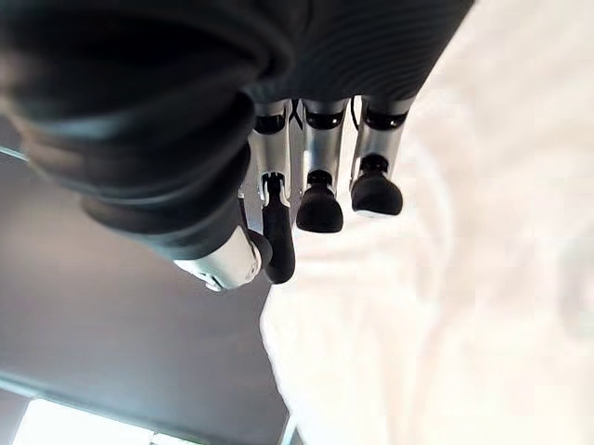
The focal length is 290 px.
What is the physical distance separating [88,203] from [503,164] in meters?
0.39

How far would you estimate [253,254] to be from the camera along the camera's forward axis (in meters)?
0.11

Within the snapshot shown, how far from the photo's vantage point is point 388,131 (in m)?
0.12

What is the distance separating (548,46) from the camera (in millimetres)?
288

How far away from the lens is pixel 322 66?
77mm

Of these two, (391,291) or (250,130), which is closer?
(250,130)

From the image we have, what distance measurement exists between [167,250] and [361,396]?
1.672ft

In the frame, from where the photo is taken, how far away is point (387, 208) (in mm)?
126

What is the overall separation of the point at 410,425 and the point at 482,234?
269 millimetres

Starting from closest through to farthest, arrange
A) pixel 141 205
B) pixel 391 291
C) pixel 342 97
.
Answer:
1. pixel 141 205
2. pixel 342 97
3. pixel 391 291

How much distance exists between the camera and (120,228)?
69 millimetres

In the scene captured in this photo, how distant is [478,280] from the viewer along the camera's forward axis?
13.08 inches

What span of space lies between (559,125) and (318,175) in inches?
11.22

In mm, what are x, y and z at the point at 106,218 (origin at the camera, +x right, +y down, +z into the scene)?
(-41, -4, 68)

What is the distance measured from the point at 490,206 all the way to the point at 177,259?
0.36 metres

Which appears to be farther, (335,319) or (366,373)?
(335,319)

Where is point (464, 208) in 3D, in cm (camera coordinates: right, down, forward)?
(21.9, -3.5, 35.6)

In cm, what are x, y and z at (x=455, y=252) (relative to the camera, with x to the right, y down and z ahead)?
(21.1, 2.0, 36.1)

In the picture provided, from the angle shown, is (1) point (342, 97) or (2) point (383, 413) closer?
(1) point (342, 97)

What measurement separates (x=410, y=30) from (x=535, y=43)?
0.36 meters

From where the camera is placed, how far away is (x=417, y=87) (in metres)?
0.09

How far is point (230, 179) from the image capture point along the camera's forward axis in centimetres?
7.2

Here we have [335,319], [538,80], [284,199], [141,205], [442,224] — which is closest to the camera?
[141,205]
